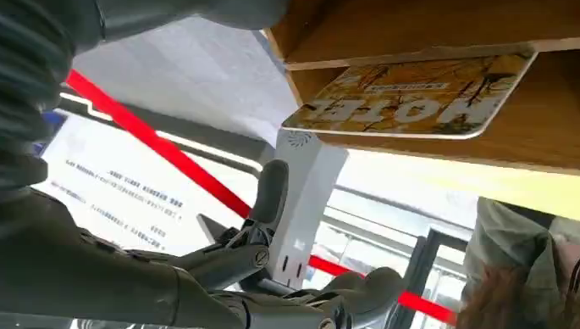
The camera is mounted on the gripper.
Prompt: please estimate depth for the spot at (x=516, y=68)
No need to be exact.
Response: 8 centimetres.

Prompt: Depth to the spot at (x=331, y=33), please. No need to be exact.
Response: 13 centimetres.

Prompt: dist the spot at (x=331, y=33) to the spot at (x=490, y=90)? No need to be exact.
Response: 7 centimetres.

